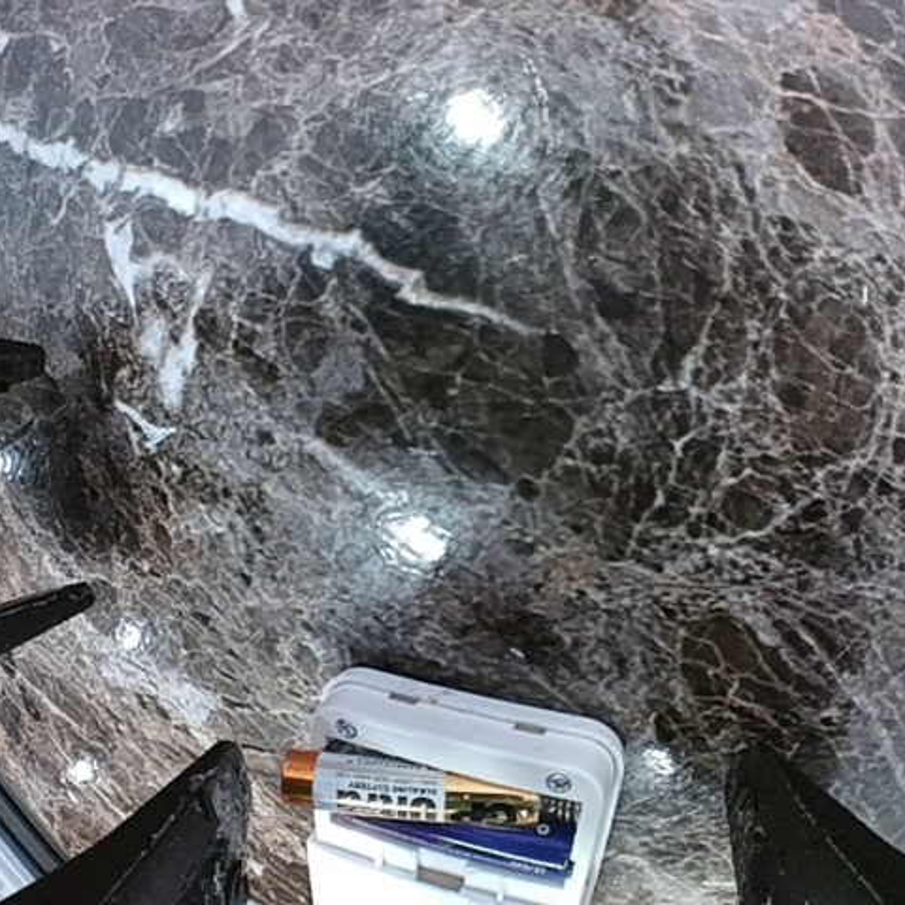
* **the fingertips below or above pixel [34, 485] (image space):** Below.
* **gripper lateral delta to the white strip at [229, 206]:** Left: 2 inches.
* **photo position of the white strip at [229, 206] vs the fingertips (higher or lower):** Higher.
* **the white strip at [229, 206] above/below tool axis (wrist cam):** Up: 3 inches.
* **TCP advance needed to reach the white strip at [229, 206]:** 2 inches.
